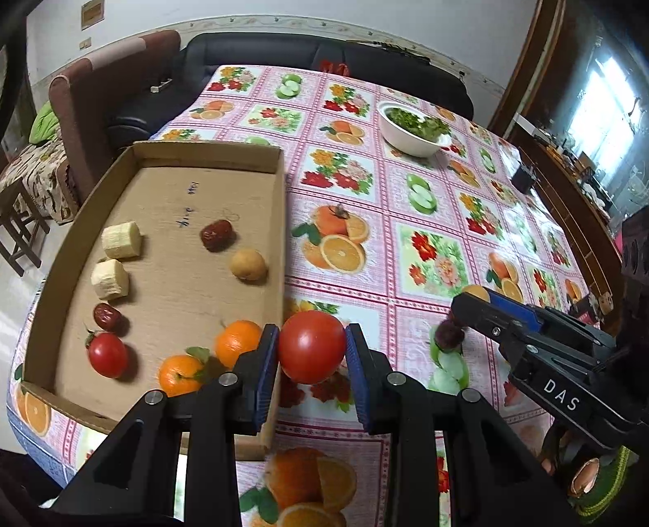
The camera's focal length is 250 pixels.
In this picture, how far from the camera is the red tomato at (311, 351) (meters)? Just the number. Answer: 0.102
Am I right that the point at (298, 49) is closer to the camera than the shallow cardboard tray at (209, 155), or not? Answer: no
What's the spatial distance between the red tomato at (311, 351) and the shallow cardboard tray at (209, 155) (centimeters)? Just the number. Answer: 27.2
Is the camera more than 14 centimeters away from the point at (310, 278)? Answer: yes
